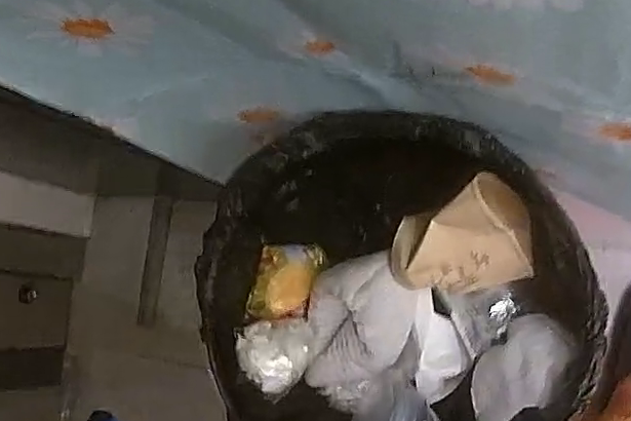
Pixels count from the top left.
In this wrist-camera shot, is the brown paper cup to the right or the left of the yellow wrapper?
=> Right.
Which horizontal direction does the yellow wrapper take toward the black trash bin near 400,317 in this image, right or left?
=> Right.
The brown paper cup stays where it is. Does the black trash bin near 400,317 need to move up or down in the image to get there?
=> Up.
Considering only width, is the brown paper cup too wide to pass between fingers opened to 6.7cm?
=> Yes.
